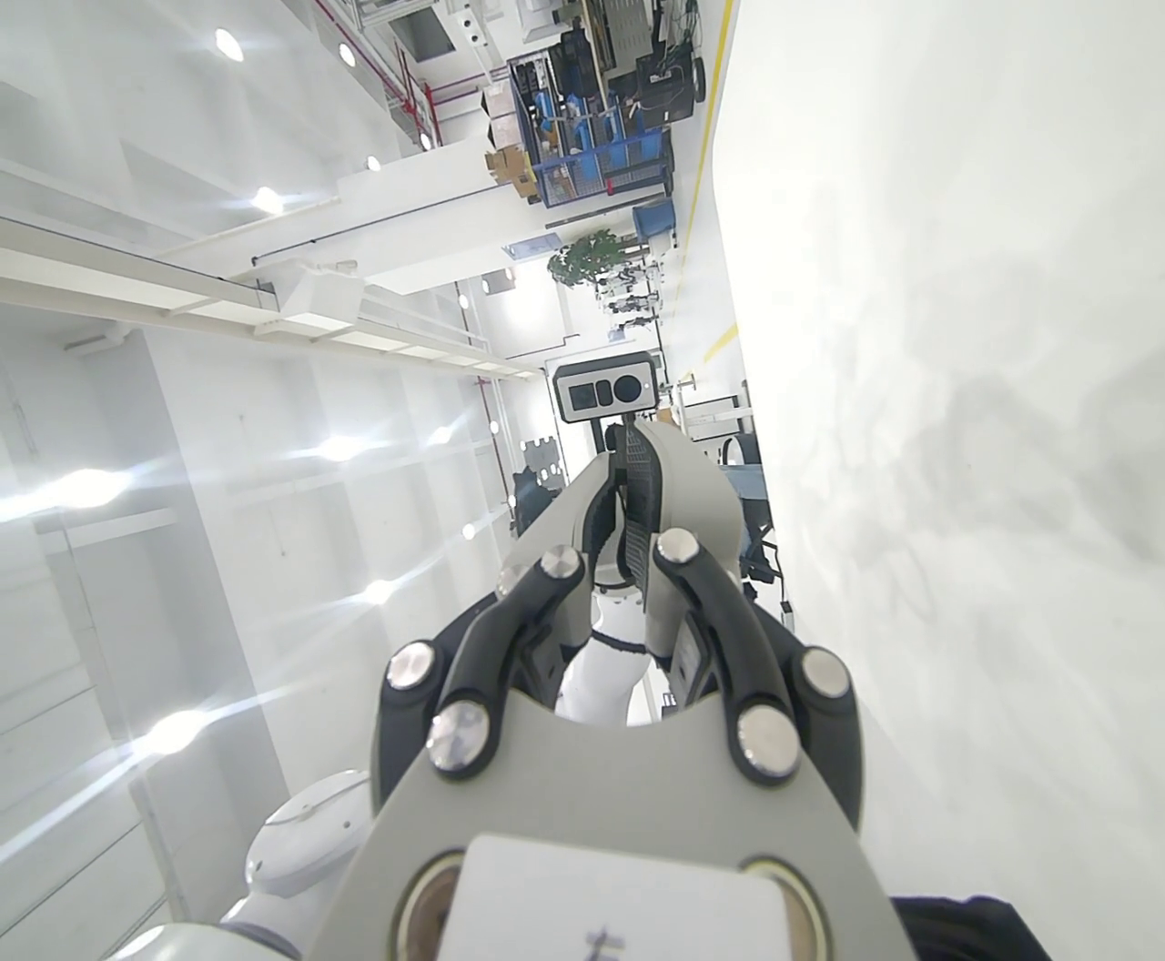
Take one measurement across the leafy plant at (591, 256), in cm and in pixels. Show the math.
Real size ≈ 100.5 cm
Endpoints: (554, 278), (618, 241)
Apparent size = √((618 - 554)² + (278 - 241)²) = 74 px
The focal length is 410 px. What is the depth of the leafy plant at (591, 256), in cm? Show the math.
Distance = focal length × real size / apparent size = 410 × 100.5 / 74 = 556.8 cm
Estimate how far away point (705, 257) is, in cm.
385.4
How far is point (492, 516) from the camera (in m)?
6.563
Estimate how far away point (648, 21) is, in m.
3.111
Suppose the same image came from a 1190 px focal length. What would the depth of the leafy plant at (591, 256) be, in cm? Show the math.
Distance = focal length × real size / apparent size = 1190 × 100.5 / 74 = 1616.1 cm
